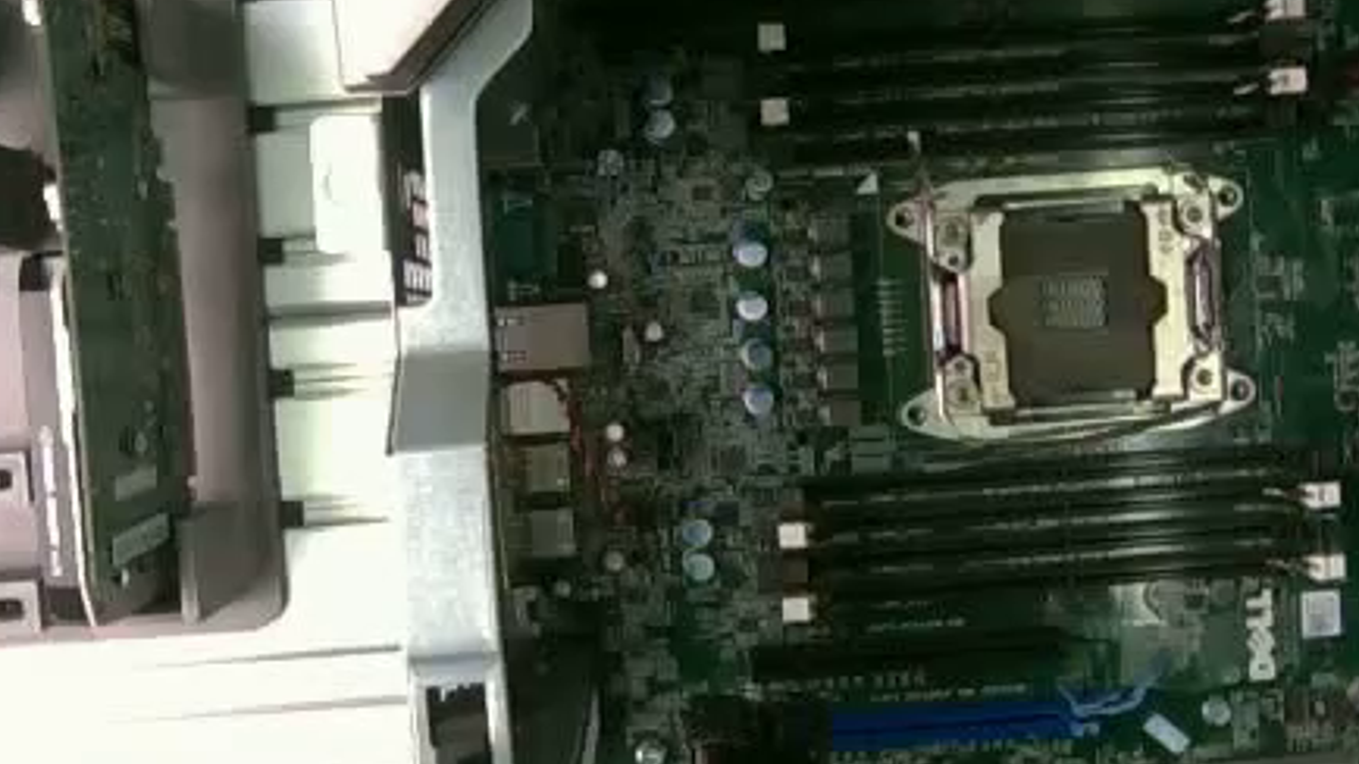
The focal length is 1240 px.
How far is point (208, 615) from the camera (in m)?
0.336
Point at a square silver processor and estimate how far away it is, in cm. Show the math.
Location: (1075, 302)
Edges: (928, 315), (1218, 295)
Apparent size = √((1218 − 928)² + (315 − 295)²) = 291 px
Physical size ≈ 8.4 cm
Distance from the camera = focal length × physical size / apparent size = 1240 × 8.4 / 291 = 35.8 cm
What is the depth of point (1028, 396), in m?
0.352
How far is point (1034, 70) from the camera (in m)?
0.350
